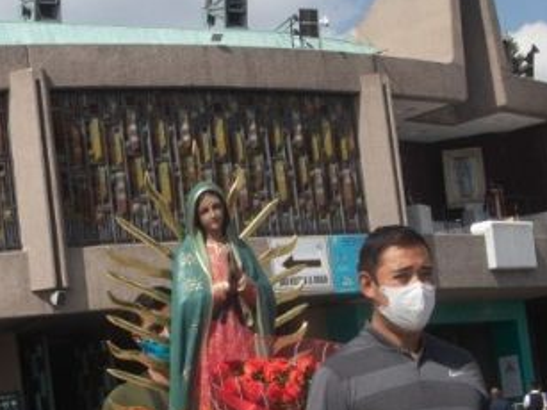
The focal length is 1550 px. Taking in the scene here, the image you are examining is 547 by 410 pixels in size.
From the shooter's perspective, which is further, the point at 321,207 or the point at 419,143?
the point at 419,143

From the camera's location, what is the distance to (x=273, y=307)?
250 inches

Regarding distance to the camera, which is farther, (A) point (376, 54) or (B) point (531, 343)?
(B) point (531, 343)

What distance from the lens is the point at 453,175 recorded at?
46780mm

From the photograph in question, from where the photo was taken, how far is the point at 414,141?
154 ft

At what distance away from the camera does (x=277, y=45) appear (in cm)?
4006

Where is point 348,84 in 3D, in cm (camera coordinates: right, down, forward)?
(182, -298, 3953)

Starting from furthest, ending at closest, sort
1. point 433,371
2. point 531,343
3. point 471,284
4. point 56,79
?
point 531,343
point 471,284
point 56,79
point 433,371

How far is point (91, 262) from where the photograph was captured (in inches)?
1353

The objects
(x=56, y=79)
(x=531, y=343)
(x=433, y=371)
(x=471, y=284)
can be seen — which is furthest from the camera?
(x=531, y=343)

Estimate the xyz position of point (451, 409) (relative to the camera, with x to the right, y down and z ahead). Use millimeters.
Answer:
(465, 538, 4157)

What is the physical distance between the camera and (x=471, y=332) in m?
46.3

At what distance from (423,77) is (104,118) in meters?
9.62

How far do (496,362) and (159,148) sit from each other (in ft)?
48.2

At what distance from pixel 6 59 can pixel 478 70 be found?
14.8 meters

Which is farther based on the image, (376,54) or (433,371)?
(376,54)

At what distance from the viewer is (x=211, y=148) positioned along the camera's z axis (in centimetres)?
3697

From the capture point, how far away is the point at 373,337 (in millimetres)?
4328

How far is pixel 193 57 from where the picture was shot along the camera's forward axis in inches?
1447

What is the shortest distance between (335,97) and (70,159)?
786 centimetres

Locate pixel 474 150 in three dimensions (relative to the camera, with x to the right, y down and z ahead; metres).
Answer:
(5.76, -1.55, 46.47)

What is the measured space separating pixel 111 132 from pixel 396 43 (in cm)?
1102

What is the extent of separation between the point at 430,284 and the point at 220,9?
122ft
